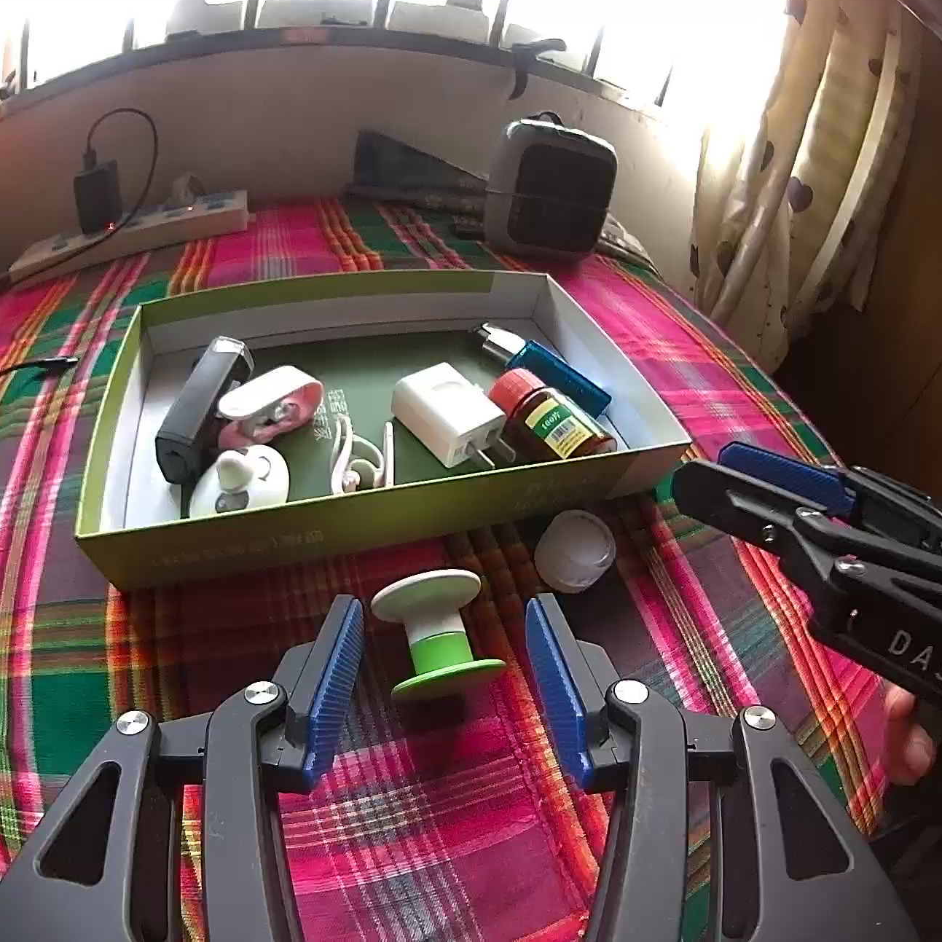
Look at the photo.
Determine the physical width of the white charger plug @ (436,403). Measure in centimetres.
Approximately 4.5cm.
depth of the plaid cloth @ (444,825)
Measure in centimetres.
Approximately 10.5cm.
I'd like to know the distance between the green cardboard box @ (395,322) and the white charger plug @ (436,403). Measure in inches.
Approximately 3.8in.
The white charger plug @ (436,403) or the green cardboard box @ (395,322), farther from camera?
The green cardboard box.
